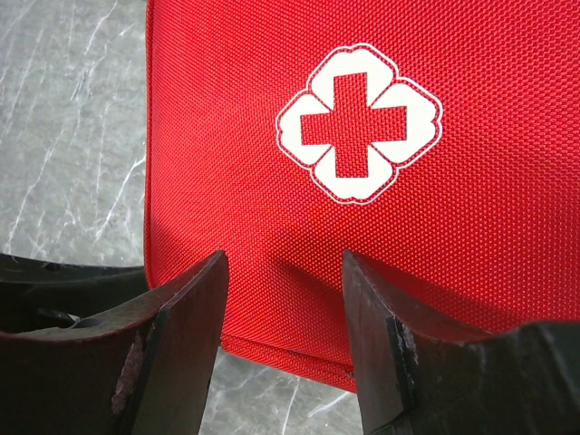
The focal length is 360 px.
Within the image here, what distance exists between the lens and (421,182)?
13.1 cm

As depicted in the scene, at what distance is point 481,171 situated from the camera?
0.12 metres

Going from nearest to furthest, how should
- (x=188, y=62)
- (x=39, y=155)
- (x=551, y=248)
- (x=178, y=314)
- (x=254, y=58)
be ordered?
1. (x=178, y=314)
2. (x=551, y=248)
3. (x=254, y=58)
4. (x=188, y=62)
5. (x=39, y=155)

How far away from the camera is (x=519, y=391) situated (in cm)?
3.6

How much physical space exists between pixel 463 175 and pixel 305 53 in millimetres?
80

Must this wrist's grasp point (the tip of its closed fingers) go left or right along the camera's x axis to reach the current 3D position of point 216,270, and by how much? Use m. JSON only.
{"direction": "left", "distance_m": 0.023}

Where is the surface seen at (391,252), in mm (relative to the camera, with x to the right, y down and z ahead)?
(36, 14, 139)

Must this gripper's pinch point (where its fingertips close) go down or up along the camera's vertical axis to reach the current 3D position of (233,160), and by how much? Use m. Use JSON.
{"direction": "up", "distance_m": 0.045}

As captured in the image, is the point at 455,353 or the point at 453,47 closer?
the point at 455,353

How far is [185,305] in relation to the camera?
9.4cm

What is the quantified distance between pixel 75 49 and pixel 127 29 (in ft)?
0.29

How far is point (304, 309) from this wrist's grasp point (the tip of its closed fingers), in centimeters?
2.9

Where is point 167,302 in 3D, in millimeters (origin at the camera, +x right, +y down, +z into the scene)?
(-33, 22, 91)

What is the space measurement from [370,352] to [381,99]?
9.1 cm

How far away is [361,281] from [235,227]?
0.270ft

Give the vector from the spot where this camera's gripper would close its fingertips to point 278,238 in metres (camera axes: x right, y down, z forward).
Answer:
(-0.003, -0.008, 0.012)

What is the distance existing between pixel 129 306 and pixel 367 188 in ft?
0.31

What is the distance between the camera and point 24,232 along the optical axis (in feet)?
1.55

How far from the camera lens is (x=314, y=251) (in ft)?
0.51

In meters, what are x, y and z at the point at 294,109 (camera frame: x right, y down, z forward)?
(-0.001, -0.045, 0.151)

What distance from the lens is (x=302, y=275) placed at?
159 millimetres

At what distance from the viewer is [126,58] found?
35.2 cm

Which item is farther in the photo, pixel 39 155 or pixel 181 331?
pixel 39 155

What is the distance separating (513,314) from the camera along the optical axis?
0.397 ft

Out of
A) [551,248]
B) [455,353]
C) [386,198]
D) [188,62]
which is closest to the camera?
[455,353]

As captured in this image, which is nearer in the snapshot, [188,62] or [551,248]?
[551,248]

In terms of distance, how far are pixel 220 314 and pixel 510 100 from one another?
125 millimetres
